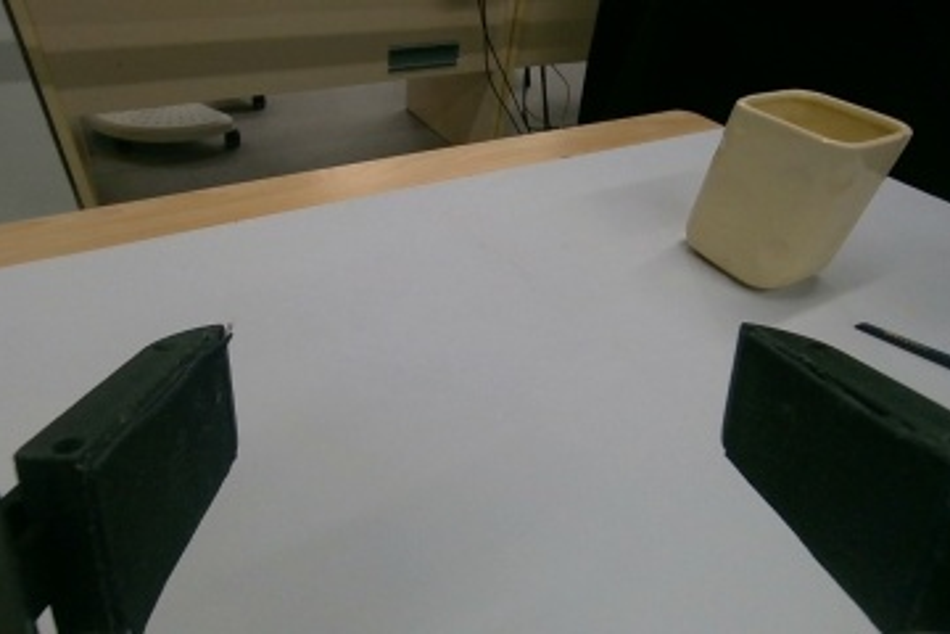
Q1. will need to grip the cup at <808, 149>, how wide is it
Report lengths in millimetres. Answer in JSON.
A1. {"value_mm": 94}

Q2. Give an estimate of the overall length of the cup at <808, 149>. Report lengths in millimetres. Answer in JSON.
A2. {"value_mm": 135}

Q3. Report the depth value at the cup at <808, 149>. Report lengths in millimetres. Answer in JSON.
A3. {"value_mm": 329}

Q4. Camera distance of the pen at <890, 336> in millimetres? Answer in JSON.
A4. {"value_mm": 361}

